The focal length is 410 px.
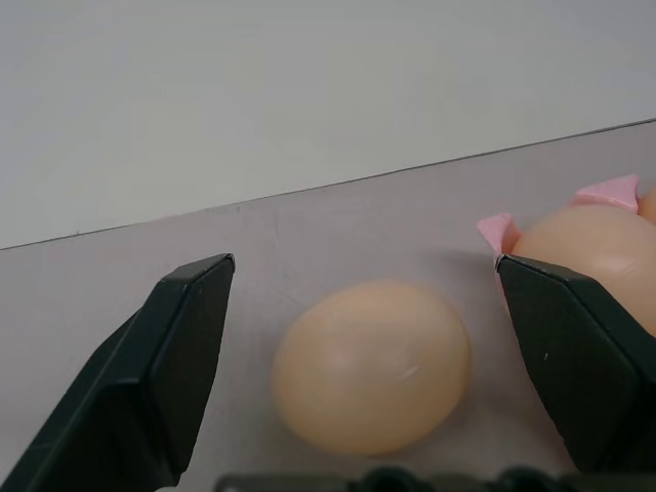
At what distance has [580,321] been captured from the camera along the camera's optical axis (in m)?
0.069

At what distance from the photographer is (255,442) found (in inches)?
3.61

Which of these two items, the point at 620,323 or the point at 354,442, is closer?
the point at 620,323

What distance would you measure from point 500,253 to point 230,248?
87mm

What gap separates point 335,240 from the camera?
144 millimetres

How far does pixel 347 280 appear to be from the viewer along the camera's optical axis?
134 mm

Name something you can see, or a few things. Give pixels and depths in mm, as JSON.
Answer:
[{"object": "seated egg", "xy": [589, 251], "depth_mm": 92}]

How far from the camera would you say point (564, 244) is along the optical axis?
97 millimetres

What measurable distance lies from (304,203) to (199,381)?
92 mm

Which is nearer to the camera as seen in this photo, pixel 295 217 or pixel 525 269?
pixel 525 269

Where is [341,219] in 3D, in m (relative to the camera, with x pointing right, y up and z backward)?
(0.005, 0.010, -0.150)

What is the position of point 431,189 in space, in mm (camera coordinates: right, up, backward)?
(41, 24, -162)

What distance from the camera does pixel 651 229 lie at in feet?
0.323

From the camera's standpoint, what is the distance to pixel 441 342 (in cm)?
9.1

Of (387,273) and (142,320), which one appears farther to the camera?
(387,273)

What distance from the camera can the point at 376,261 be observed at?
139mm

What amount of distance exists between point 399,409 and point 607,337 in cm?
4.2
